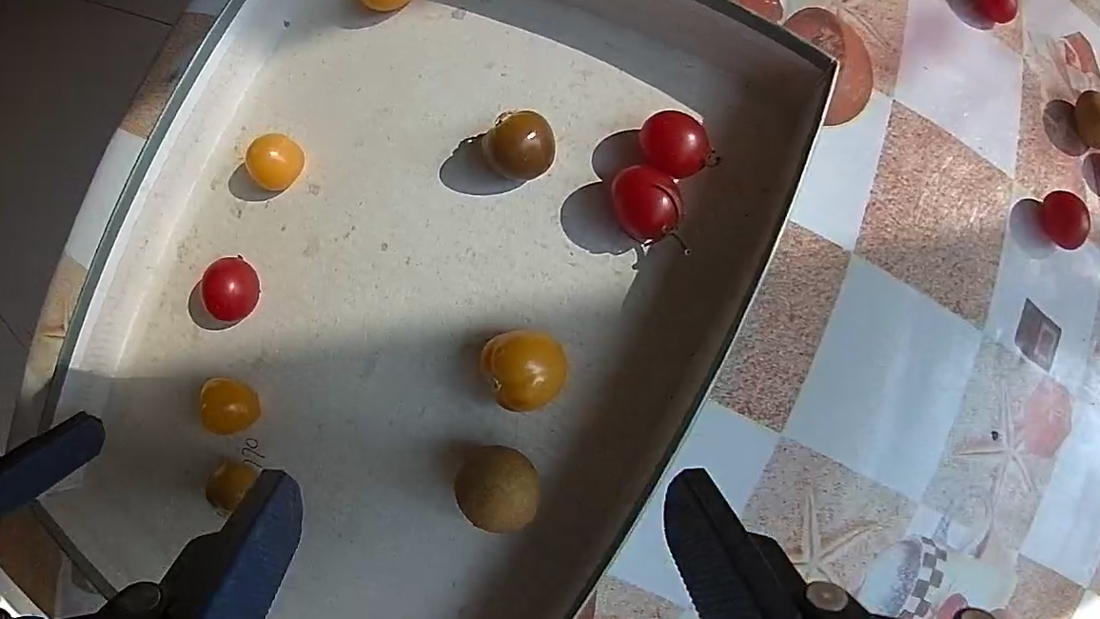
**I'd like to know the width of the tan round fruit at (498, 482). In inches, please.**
1.0 inches

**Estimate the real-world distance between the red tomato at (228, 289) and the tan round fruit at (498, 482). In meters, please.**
0.112 meters

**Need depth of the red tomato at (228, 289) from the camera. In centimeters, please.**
19.0 centimeters

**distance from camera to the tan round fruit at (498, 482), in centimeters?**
16.4 centimeters

